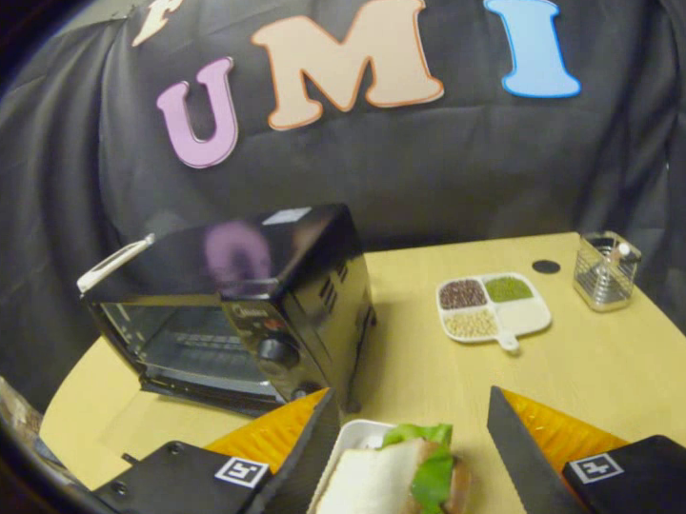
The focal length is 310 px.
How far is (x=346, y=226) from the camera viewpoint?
37.1cm

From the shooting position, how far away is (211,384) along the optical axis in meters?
0.334

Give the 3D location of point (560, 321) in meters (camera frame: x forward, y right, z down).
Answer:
(0.310, 0.265, 0.092)

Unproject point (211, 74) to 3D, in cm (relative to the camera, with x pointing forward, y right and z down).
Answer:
(58.8, -35.9, -50.2)

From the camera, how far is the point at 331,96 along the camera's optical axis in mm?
562

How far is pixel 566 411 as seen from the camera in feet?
0.690

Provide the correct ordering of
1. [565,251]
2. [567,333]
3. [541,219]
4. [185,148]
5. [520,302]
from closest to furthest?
[567,333], [520,302], [565,251], [541,219], [185,148]

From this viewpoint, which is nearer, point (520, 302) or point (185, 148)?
point (520, 302)

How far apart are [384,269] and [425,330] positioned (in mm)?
183

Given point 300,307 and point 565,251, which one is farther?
point 565,251

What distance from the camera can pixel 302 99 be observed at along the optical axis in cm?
57.8

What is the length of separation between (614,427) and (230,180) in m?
0.899

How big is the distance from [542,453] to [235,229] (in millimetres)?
386

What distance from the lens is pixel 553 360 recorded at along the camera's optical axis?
0.876ft

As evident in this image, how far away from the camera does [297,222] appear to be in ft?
1.156

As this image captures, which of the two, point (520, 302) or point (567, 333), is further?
point (520, 302)

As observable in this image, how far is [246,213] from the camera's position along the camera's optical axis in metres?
0.788

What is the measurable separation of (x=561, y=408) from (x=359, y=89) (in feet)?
2.206

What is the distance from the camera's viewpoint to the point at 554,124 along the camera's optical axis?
458mm

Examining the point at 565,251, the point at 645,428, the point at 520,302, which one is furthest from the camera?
the point at 565,251

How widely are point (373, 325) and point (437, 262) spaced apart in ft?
0.640

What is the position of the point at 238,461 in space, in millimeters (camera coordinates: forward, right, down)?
(70, -36, 67)

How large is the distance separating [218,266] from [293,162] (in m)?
0.461
